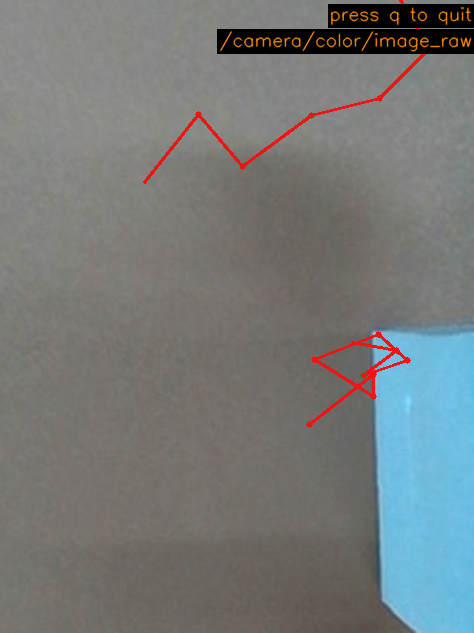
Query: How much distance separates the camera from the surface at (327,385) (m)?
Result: 0.193 m.
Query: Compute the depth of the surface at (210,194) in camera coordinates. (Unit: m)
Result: 0.190 m.
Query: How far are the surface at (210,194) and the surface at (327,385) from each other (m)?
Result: 0.047 m.
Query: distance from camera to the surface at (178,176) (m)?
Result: 0.189 m.
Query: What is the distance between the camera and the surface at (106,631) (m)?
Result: 0.189 m.
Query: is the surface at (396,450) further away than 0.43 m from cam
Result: No.
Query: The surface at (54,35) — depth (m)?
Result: 0.187 m.
